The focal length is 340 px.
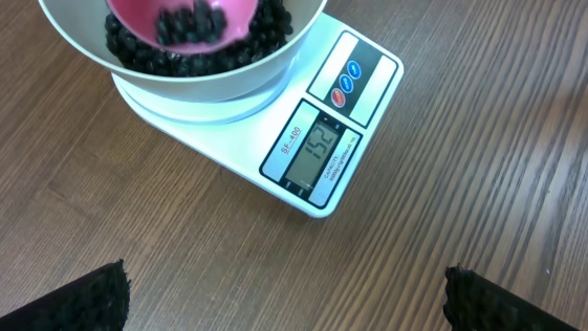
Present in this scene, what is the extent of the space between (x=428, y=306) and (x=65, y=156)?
0.978 ft

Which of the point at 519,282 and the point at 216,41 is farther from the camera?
the point at 519,282

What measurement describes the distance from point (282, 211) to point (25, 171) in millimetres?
195

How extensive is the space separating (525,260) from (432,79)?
169 millimetres

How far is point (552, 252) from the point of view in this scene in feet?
0.900

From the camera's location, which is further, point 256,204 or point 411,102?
point 411,102

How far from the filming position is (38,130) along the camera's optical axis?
0.858ft

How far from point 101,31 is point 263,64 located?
12.1 cm

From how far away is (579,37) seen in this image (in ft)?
1.085

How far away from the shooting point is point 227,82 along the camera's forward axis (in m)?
0.179

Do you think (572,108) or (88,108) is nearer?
(88,108)

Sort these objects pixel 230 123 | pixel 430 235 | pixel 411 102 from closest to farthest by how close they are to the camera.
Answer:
pixel 230 123
pixel 430 235
pixel 411 102

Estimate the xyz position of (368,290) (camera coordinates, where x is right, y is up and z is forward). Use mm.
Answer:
(56, -93, 253)

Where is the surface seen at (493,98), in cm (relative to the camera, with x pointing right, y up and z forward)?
(17.9, 6.0, 30.4)

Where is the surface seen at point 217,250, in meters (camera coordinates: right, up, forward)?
(-0.056, -0.063, 0.251)

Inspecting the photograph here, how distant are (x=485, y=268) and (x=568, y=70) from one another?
0.211m

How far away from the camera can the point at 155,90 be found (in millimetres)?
186

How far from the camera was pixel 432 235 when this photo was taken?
26.8 centimetres

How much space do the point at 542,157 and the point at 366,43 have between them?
184 millimetres

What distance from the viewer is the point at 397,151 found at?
28.3 cm

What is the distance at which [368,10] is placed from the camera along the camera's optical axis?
315mm

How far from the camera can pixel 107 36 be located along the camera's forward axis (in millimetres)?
222

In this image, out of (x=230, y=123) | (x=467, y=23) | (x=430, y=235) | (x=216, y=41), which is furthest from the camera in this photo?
(x=467, y=23)
